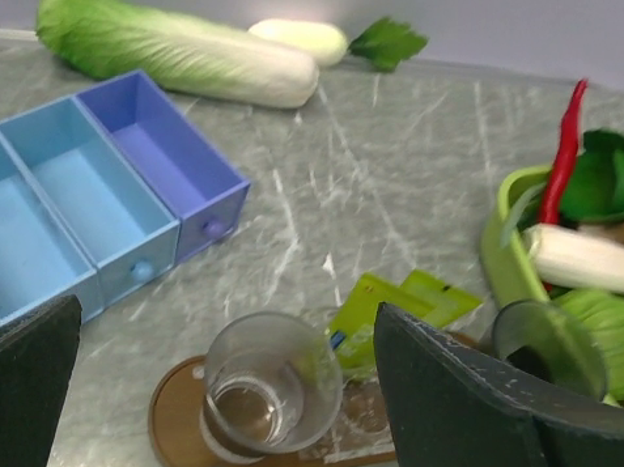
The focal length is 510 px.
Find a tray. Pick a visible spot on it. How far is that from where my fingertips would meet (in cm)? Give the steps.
Where the fingertips would meet: at (226, 312), depth ≈ 14.9 cm
Tray: at (191, 177), depth ≈ 51.6 cm
Ahead = object depth − fingertip depth = 51.6 − 14.9 = 36.7 cm
Right of the fingertips ≈ -5.0 cm
Down from the fingertips ≈ -9.3 cm
Straight-line distance = √(ahead² + right² + down²) = √(36.7² + (-5.0)² + (-9.3)²) = 38.2 cm
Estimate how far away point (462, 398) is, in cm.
8.8
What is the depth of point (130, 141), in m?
0.536
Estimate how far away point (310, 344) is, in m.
0.322
